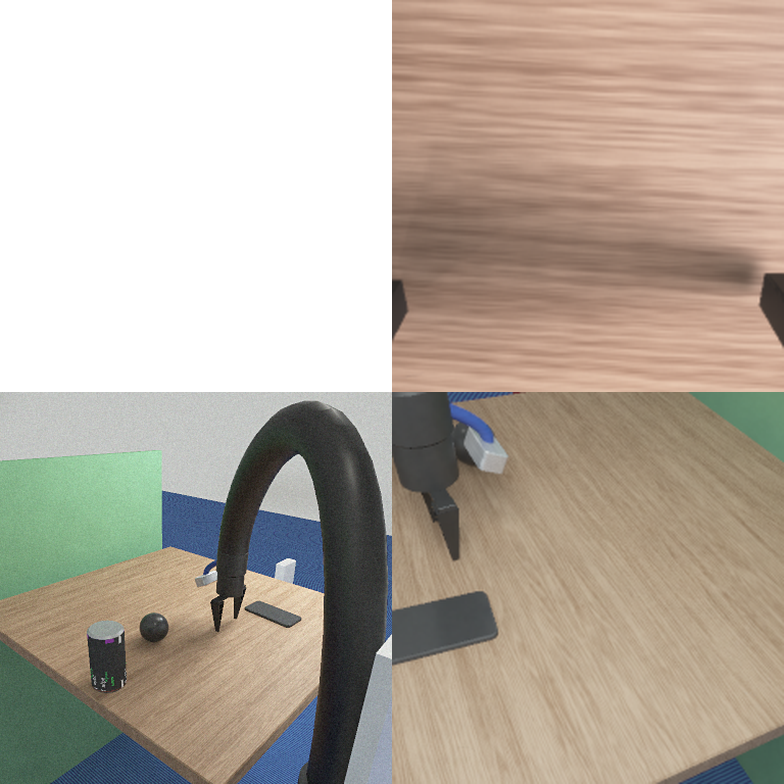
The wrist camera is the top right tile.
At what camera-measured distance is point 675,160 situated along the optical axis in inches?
4.01

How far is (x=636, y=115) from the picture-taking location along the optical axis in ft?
0.323

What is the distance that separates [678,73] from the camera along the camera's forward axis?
0.314ft

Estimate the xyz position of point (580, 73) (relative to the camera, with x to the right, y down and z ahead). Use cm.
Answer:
(-0.2, -2.3, 9.5)

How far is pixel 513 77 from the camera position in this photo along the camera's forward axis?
9.5 cm

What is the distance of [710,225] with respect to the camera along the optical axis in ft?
0.351

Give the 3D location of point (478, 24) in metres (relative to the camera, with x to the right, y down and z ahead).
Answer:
(-0.020, -0.031, 0.092)

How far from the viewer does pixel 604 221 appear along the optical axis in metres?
0.106

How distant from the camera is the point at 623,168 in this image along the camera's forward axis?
0.102 m

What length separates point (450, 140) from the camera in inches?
3.89

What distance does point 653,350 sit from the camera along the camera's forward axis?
0.118m
